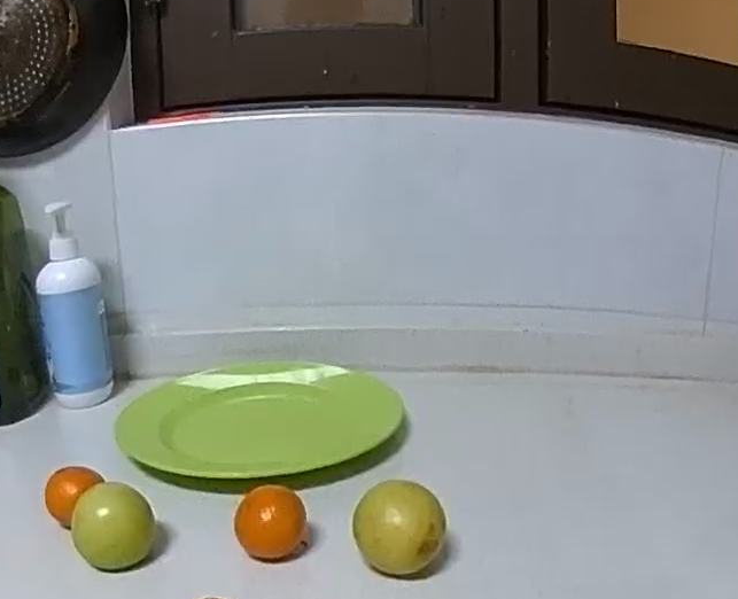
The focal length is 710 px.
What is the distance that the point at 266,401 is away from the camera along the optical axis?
1.938 ft

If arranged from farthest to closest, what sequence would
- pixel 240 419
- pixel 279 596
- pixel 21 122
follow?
1. pixel 21 122
2. pixel 240 419
3. pixel 279 596

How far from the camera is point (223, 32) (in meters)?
0.685

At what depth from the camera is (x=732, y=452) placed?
20.24 inches

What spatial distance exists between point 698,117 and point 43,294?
674 mm

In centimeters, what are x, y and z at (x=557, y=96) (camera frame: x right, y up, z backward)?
(19.0, 21.9, -70.0)

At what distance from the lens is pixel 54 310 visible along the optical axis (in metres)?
0.578

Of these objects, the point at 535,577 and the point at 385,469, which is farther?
the point at 385,469

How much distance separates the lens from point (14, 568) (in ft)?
1.171

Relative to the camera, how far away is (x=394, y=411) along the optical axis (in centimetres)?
53.2

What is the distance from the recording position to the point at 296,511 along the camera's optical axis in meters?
0.366

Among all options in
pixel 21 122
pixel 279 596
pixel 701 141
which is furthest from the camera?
pixel 701 141

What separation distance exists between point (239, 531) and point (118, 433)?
177mm

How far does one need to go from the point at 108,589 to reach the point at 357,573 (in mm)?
137

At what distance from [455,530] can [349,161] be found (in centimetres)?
37.2

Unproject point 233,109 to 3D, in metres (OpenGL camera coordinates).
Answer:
(-0.132, 0.199, -0.698)

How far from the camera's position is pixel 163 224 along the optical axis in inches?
26.00

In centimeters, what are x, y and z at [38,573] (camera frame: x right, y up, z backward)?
(-19.2, -14.7, -35.2)

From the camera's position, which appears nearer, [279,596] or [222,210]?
[279,596]

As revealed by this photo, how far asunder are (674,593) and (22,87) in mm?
648

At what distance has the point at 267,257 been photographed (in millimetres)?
670

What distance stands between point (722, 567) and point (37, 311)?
59.5 centimetres

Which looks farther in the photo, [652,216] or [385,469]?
[652,216]
